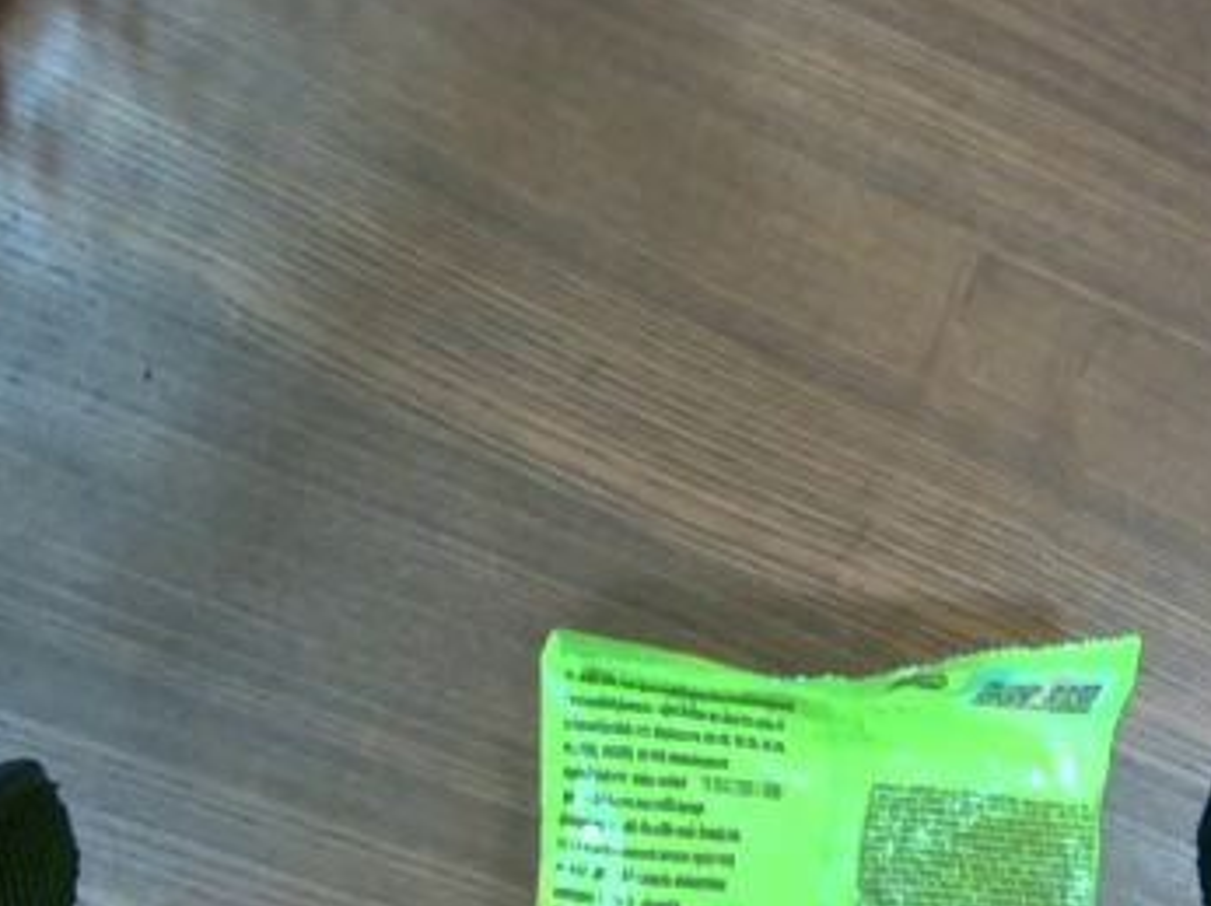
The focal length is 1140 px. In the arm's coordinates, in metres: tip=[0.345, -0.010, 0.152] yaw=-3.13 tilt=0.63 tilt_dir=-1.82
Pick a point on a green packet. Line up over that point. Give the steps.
Green packet: at (824, 834)
Spot straight below the gripper: (509, 678)
Offset right in the picture ≈ 0.067 m
Offset up in the picture ≈ -0.031 m
Picture right, in the arm's axes = (cos(yaw), sin(yaw)) = (cos(-3.13), sin(-3.13)) = (-1.000, -0.012)
Picture up, in the arm's axes = (-sin(yaw), cos(yaw)) = (0.012, -1.000)
Move = offset right × picture right + offset up × picture up = 0.067 × (-1.000, -0.012) + (-0.031) × (0.012, -1.000) = (-0.067, 0.030) m
Goal = tip + move = (0.345, -0.010) + (-0.067, 0.030) = (0.278, 0.020) m
Length of the move = √((-0.067)² + 0.030²) = 0.073 m
Already lined up (within 0.02 m)? 0.073 ≥ 0.02, so no
